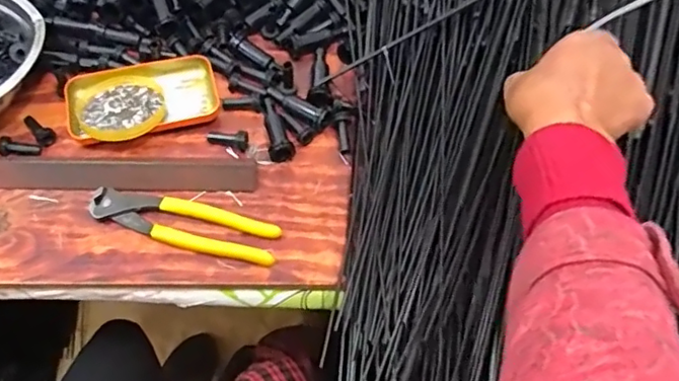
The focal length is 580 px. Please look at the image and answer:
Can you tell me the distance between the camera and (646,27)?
0.536 metres

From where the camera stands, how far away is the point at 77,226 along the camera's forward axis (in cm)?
47.9

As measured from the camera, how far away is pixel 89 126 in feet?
1.651

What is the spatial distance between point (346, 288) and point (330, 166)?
0.118 meters

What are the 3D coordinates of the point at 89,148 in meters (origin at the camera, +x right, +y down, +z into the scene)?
(-0.240, -0.040, 0.515)

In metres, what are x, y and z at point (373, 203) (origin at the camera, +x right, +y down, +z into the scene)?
(0.024, 0.011, 0.512)

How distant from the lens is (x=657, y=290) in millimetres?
314

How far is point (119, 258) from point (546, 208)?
1.081ft

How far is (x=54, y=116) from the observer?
0.537 metres

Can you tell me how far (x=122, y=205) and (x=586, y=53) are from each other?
0.377 m

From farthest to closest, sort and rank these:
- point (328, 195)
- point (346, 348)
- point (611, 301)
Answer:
point (328, 195) > point (346, 348) > point (611, 301)

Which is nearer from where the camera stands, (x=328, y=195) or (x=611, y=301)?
(x=611, y=301)

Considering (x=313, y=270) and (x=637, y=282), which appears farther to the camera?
(x=313, y=270)

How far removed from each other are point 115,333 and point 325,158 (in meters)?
0.352

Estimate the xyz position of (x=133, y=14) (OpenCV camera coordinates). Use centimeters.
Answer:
(-21.9, -18.6, 57.7)

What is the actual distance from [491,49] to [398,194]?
161 millimetres

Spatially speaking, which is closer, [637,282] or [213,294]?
[637,282]

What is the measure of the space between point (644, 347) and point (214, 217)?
32.7 centimetres

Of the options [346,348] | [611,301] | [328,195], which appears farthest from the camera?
[328,195]

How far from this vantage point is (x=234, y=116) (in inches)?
21.90

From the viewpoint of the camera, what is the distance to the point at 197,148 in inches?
21.08

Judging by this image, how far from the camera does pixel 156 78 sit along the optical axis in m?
0.558

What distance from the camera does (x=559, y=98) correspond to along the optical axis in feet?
1.342
